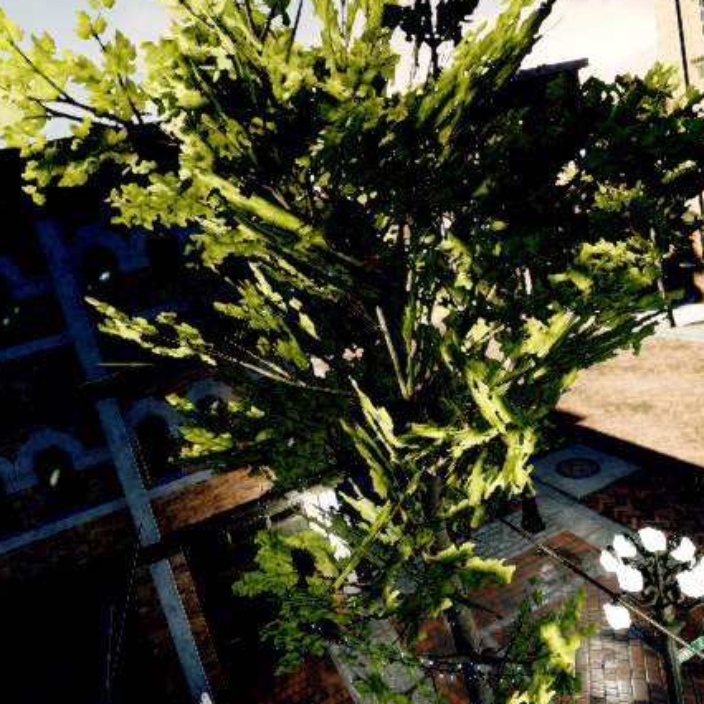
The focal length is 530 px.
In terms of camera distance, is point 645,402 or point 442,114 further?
point 645,402

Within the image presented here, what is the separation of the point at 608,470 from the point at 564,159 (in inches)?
478

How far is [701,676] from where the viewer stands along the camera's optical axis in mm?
8611

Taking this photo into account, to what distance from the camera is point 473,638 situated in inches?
266

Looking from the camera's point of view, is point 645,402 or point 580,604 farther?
point 645,402

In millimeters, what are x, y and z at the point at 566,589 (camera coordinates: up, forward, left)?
(-4393, 10613, -3952)

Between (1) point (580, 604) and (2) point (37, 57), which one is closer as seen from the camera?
(2) point (37, 57)

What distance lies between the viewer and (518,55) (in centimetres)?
385

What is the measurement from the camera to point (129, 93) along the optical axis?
11.2 feet

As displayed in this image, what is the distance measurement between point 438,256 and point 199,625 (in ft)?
25.8

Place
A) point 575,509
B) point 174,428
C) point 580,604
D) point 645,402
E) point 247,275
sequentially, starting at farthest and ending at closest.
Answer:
1. point 645,402
2. point 575,509
3. point 174,428
4. point 247,275
5. point 580,604

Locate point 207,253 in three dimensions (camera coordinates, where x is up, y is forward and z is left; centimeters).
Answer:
(97, 497, 142)

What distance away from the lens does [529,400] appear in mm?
3719

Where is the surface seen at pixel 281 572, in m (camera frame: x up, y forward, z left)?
(-2.70, 6.69, 0.90)

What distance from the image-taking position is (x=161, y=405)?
8378mm

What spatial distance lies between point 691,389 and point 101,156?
18946 mm

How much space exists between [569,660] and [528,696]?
0.46 m

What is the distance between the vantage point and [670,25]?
22215mm

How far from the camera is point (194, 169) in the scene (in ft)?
13.7

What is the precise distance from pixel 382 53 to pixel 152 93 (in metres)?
2.76

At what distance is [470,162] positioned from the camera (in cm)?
399

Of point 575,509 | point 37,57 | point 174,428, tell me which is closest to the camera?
point 37,57

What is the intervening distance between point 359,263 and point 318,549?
14.4 feet
